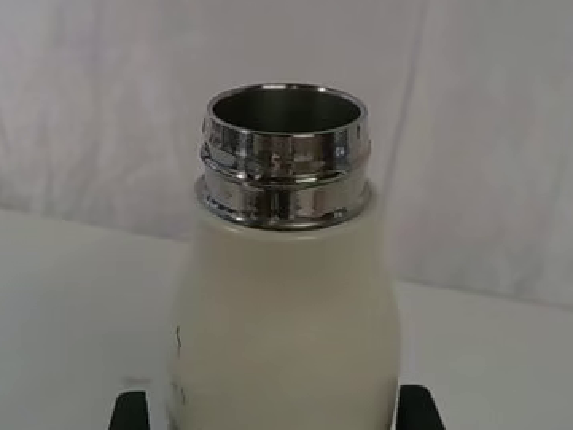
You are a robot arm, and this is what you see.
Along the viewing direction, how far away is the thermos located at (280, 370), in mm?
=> The distance from the camera to the thermos located at (280, 370) is 144 mm.
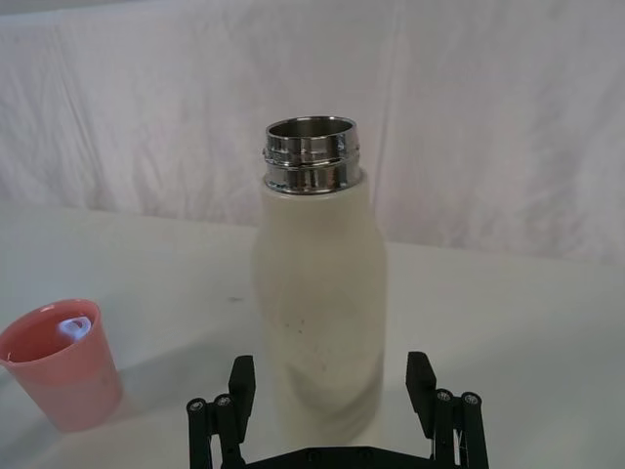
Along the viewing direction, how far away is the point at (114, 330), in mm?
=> The distance from the camera to the point at (114, 330) is 392 mm.
